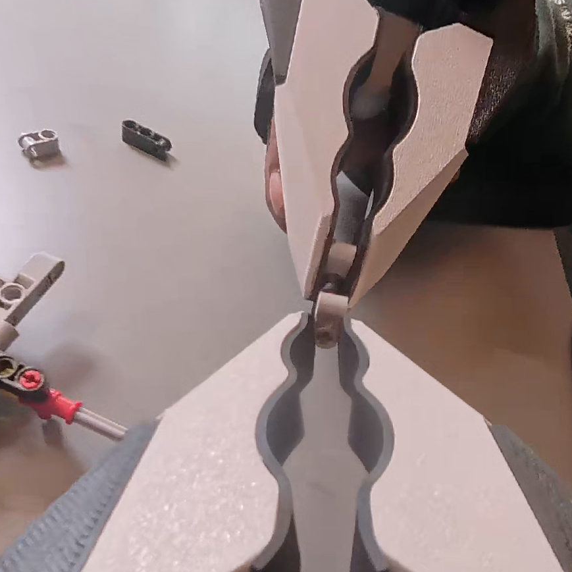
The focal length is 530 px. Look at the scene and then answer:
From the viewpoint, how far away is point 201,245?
9.55 inches

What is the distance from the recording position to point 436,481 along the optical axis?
0.255 feet

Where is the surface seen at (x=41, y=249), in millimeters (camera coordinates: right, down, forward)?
(-92, -11, 216)

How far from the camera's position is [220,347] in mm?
206

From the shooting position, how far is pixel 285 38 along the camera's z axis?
0.176 m

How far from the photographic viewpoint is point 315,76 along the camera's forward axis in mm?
174

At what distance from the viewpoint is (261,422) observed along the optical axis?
3.66 inches

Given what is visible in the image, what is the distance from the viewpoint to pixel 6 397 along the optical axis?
170 millimetres

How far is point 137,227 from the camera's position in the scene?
24.0cm

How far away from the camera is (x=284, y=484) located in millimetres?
79
